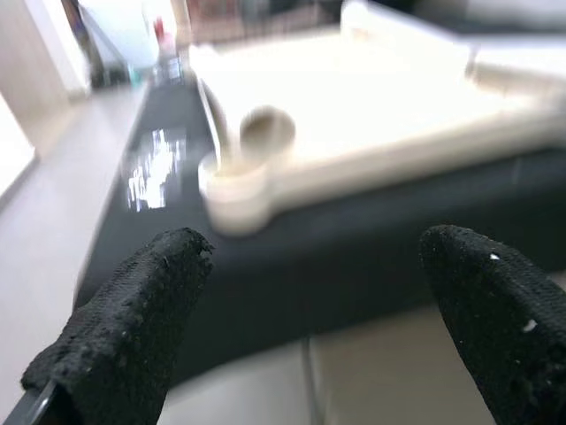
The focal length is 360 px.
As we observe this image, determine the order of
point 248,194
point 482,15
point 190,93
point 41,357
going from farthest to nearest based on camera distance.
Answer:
point 482,15 → point 190,93 → point 248,194 → point 41,357

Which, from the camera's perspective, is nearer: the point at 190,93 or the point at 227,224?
the point at 227,224

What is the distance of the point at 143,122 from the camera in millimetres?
545

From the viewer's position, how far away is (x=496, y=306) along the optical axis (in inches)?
2.73

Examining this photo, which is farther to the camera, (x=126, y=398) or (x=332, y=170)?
(x=332, y=170)

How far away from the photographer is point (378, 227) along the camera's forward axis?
0.943 ft

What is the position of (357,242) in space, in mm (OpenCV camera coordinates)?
(56, 23, 286)

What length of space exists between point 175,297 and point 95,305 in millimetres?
17

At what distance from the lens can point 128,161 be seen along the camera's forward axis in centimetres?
43.6

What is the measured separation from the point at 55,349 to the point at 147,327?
0.047 feet

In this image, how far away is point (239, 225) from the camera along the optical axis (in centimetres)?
28.7

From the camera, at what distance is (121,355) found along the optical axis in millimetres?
59

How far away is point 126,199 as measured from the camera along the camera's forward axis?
0.359 meters

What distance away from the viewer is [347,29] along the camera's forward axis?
72.2 cm

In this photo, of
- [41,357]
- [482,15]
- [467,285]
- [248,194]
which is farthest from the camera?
[482,15]

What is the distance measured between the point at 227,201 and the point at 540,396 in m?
0.239

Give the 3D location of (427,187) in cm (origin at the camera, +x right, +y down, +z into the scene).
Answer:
(12.4, -2.3, 31.6)

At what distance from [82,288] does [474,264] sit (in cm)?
26.2

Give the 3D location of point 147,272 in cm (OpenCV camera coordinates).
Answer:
(-2.8, 1.2, 7.2)

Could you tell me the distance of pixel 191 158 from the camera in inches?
16.40

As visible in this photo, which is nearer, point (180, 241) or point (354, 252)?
point (180, 241)

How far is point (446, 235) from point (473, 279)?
0.015m

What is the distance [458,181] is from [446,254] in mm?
259
